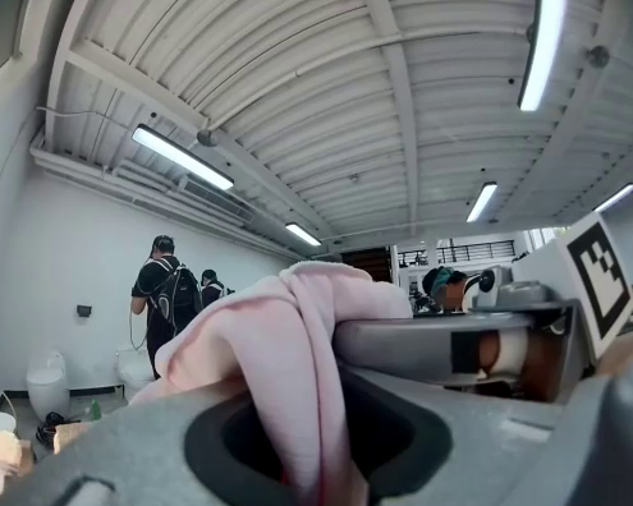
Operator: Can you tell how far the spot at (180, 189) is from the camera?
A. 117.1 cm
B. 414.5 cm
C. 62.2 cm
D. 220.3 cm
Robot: D.
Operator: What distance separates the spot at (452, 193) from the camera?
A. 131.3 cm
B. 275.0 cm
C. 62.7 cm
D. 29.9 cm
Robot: B.
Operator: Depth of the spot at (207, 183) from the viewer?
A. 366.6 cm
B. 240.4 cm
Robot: B.
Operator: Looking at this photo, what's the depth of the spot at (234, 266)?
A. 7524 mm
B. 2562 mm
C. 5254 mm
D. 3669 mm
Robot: D.
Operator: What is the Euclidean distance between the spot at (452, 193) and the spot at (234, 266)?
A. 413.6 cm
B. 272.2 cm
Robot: A.
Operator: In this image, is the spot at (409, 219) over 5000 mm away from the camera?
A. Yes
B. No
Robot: B.
